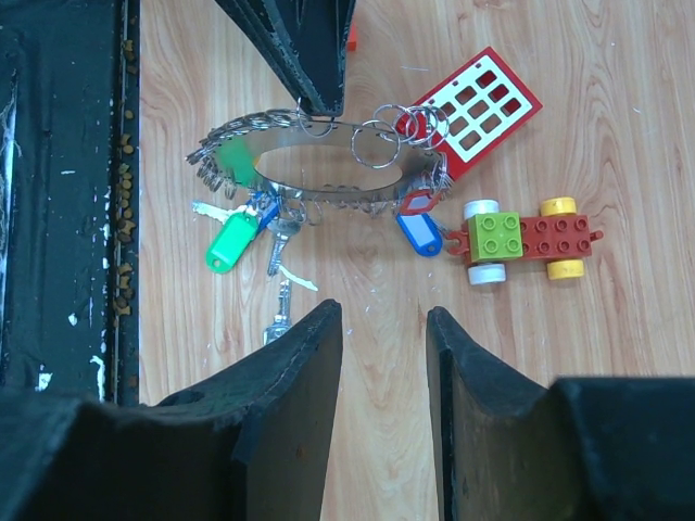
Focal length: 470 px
Current distance from fingertips to the white grid at pixel column 445, row 97? In centimeters, please. -> about 24.4 centimeters
What's the distance from my viewpoint to the small silver key at pixel column 282, row 227? In centimeters, please. -> about 34.8 centimeters
Which way should I jog the tool to line it up with the small silver key at pixel column 282, row 227, left or right? -> left
